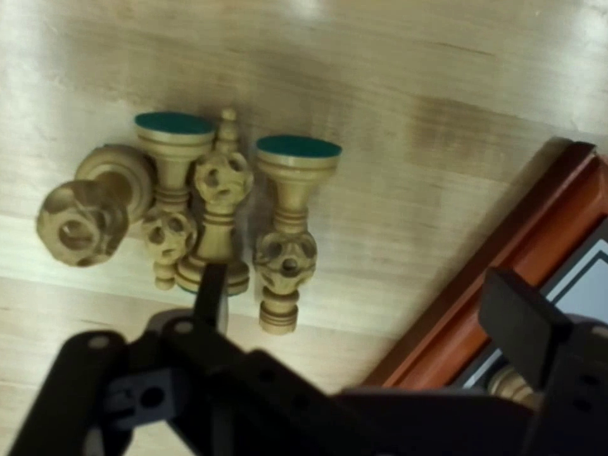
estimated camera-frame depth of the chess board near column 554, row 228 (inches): 7.4
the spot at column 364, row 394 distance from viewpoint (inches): 3.8
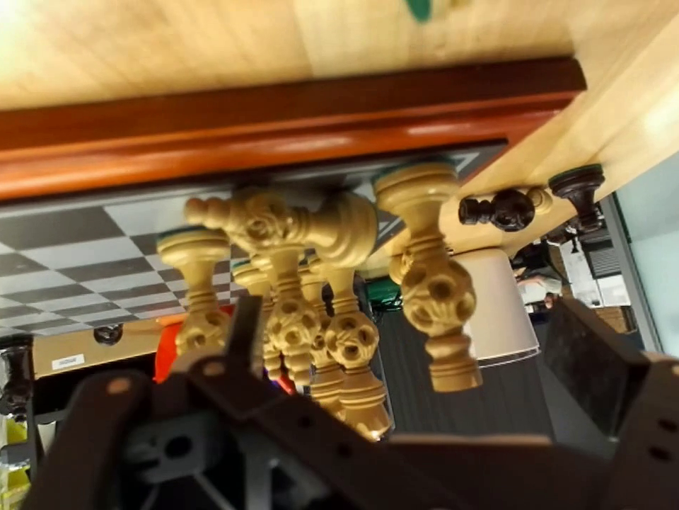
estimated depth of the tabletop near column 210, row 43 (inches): 4.7
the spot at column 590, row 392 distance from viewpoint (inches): 5.5
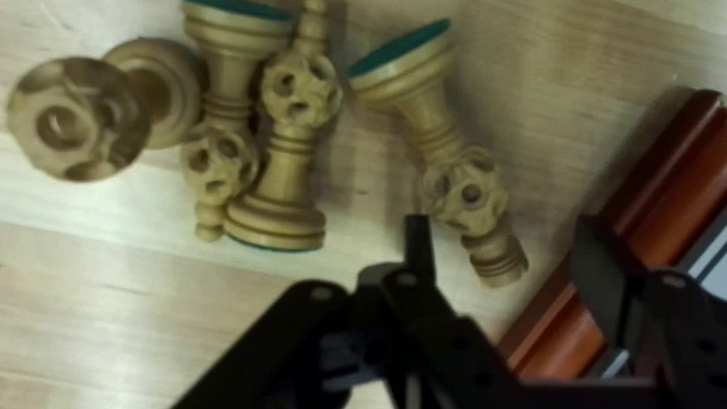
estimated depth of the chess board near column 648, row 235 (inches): 6.3
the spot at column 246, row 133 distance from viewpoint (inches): 6.0
